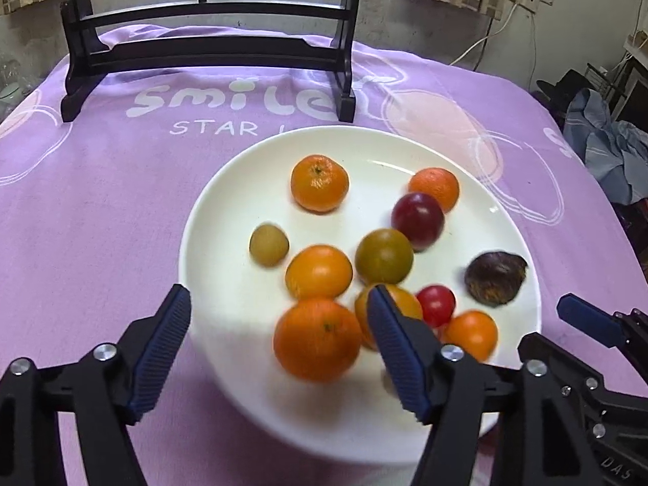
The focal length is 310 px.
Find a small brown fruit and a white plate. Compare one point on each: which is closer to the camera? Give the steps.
Small brown fruit: pixel (268, 245), depth ≈ 19.3 cm
White plate: pixel (231, 391), depth ≈ 12.6 cm
Depths: 12.6 < 19.3
Closer: white plate
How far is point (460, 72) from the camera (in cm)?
44.1
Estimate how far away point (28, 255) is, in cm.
19.2
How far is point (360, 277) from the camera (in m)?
0.19
